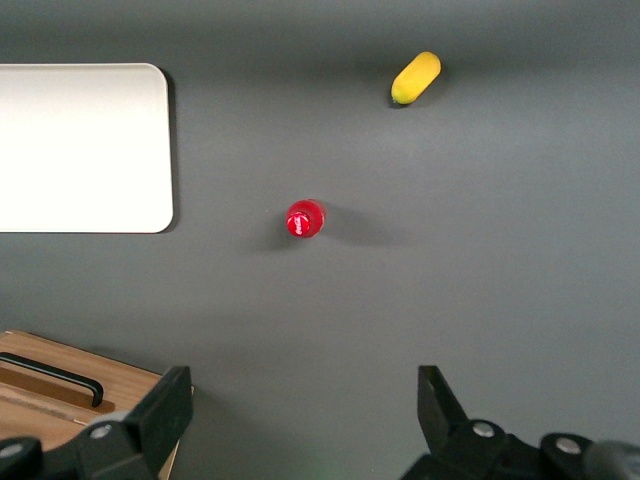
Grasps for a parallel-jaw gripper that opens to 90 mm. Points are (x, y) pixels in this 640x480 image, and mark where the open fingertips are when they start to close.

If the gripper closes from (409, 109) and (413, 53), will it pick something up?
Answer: Yes

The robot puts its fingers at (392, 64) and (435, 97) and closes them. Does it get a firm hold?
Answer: Yes

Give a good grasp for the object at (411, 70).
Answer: [[399, 66], [428, 96]]

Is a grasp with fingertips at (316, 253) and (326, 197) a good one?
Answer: No

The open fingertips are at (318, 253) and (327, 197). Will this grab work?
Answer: No

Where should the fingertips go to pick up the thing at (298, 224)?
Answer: [[298, 249], [308, 194]]

